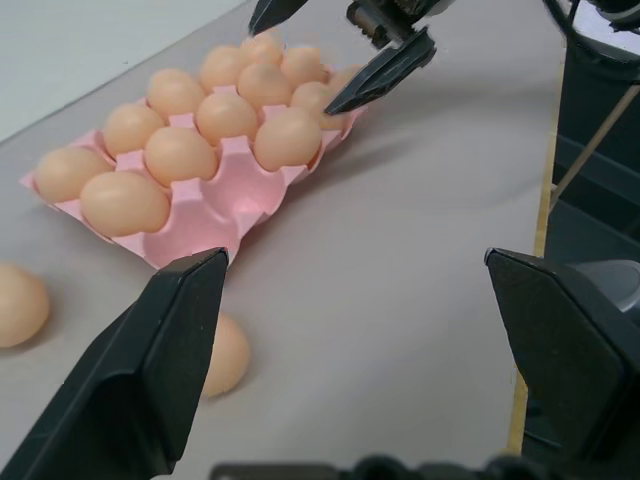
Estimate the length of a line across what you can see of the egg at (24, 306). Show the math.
Actual size ≈ 3.3 cm
Opposite edges: (24, 340), (25, 270)
Size in the image = sqrt((25 - 24)^2 + (340 - 270)^2) = 70 px
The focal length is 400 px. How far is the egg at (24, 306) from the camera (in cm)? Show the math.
Depth = focal length * actual size / size in the image = 400 * 3.3 / 70 = 18.9 cm
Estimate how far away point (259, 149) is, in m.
0.246
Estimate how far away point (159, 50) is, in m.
0.378
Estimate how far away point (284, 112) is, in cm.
25.1
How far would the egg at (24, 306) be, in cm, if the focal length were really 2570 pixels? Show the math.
Depth = focal length * actual size / size in the image = 2570 * 3.3 / 70 = 121.2 cm
